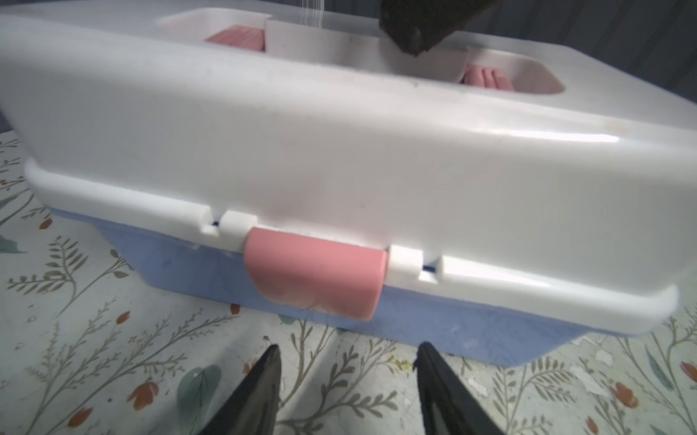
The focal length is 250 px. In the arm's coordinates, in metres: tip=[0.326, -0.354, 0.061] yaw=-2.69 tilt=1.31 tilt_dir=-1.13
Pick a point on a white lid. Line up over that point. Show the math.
White lid: at (339, 150)
Where the gripper would land: (341, 397)
Offset right in the image ≈ -0.006 m
Offset up in the image ≈ 0.025 m
Image right, in the arm's axes = (cos(yaw), sin(yaw)) = (cos(-2.69), sin(-2.69)) = (-0.900, -0.436)
Image up, in the arm's axes = (-sin(yaw), cos(yaw)) = (0.436, -0.900)
Move = offset right × image right + offset up × image up = -0.006 × (-0.900, -0.436) + 0.025 × (0.436, -0.900) = (0.016, -0.020) m
Target = tip + move = (0.326, -0.354) + (0.016, -0.020) = (0.342, -0.374) m
Distance to move = √(0.016² + (-0.020)²) = 0.026 m
Already lined up (within 0.02 m)? 0.026 ≥ 0.02, so no
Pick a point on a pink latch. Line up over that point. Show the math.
Pink latch: at (315, 278)
Where the gripper would land: (341, 397)
Offset right in the image ≈ -0.012 m
Offset up in the image ≈ 0.010 m
Image right, in the arm's axes = (cos(yaw), sin(yaw)) = (cos(-2.69), sin(-2.69)) = (-0.900, -0.436)
Image up, in the arm's axes = (-sin(yaw), cos(yaw)) = (0.436, -0.900)
Move = offset right × image right + offset up × image up = -0.012 × (-0.900, -0.436) + 0.010 × (0.436, -0.900) = (0.015, -0.004) m
Target = tip + move = (0.326, -0.354) + (0.015, -0.004) = (0.341, -0.358) m
Distance to move = √(0.015² + (-0.004)²) = 0.016 m
Already lined up (within 0.02 m)? 0.016 < 0.02, so yes
